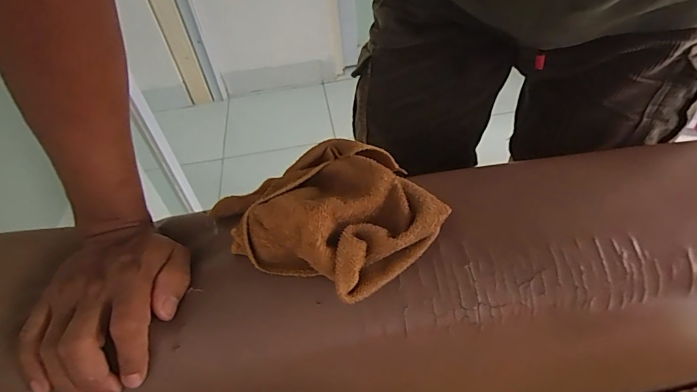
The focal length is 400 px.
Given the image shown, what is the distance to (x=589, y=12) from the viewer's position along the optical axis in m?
0.358

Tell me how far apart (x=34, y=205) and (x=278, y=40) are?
1287 mm

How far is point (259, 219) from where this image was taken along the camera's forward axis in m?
0.286

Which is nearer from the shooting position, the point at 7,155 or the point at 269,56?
the point at 7,155

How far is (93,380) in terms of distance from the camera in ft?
0.825

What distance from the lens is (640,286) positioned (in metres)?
0.289

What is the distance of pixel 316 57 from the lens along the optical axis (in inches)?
69.38

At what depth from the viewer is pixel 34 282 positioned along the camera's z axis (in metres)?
0.305

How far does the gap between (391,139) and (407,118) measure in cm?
3.3

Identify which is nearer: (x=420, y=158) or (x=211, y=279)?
(x=211, y=279)

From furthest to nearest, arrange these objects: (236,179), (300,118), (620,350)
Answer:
1. (300,118)
2. (236,179)
3. (620,350)

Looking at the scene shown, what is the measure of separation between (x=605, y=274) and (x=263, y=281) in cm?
25.3

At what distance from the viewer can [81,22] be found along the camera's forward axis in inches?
10.16

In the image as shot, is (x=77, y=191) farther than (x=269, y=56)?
No

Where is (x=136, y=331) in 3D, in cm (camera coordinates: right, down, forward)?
(-13.9, 8.9, 26.1)

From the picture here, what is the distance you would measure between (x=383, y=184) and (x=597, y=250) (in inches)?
6.47

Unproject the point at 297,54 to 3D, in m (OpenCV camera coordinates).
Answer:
(-0.220, -0.613, 1.733)

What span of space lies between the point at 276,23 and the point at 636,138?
1476 millimetres

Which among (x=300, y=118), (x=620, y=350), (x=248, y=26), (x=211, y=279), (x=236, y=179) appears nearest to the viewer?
(x=211, y=279)

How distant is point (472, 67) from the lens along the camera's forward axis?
1.518ft

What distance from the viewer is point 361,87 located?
52.1 cm

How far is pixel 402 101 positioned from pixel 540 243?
0.256m

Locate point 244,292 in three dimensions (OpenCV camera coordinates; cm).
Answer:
(-8.0, 7.4, 30.6)
